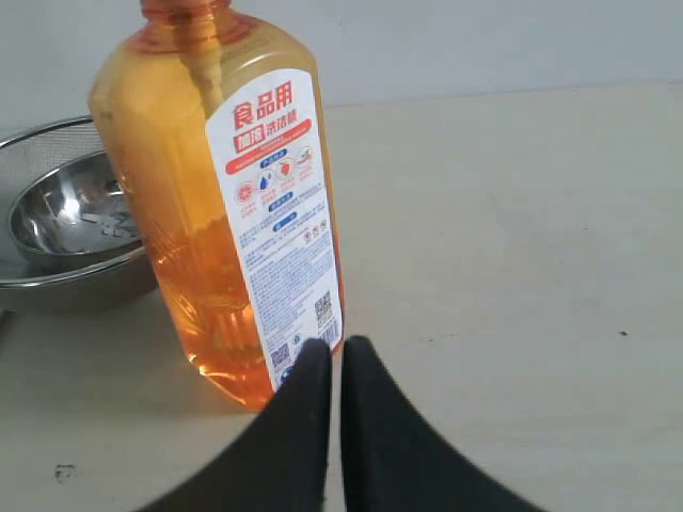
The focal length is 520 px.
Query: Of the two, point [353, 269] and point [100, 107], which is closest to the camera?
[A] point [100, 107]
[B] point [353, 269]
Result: [A]
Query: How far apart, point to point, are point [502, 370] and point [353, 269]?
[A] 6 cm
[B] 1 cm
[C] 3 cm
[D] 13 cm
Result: [D]
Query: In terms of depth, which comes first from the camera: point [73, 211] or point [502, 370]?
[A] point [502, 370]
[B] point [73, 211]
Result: [A]
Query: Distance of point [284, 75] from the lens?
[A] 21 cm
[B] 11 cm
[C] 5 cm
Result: [A]
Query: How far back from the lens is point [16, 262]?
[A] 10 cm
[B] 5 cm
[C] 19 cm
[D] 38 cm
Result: [D]
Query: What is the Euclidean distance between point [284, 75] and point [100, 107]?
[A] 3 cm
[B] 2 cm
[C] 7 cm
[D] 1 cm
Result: [C]
